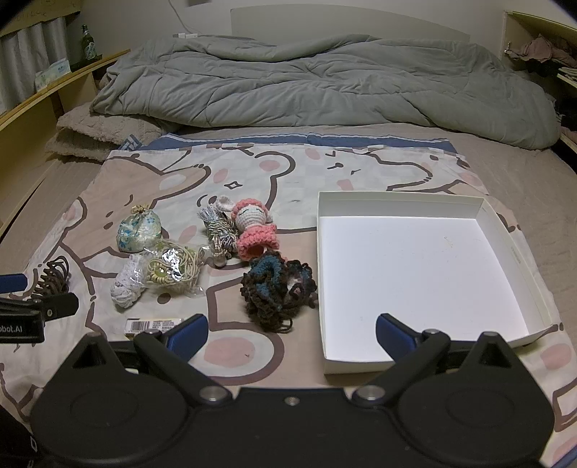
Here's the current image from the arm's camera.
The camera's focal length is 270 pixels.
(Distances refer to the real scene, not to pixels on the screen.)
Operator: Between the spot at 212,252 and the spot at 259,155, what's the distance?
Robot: about 301 mm
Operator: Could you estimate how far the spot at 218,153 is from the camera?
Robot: about 591 mm
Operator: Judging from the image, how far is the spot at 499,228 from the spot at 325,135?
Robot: about 497 mm
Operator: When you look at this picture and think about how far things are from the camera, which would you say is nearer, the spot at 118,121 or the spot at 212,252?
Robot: the spot at 212,252
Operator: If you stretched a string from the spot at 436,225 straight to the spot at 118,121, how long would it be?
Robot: about 904 mm
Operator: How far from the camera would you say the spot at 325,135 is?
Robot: about 678 mm
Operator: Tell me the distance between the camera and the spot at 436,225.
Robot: about 425 mm
